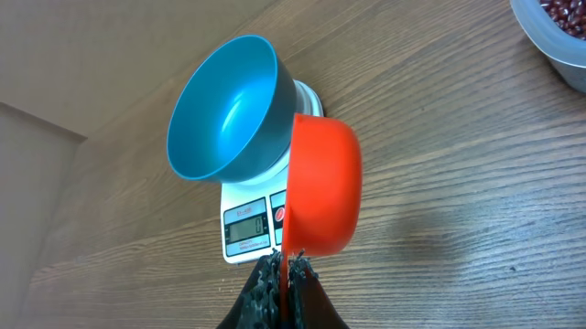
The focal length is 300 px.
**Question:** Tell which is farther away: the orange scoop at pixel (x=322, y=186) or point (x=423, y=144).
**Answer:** Point (x=423, y=144).

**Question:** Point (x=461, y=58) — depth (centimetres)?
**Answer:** 27.9 centimetres.

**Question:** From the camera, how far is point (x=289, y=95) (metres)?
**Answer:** 0.290 metres.

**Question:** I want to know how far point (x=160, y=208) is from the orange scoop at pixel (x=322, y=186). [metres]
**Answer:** 0.460 metres.

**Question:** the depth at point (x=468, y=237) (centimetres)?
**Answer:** 22.4 centimetres.

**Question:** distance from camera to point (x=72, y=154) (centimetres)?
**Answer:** 88.8 centimetres.

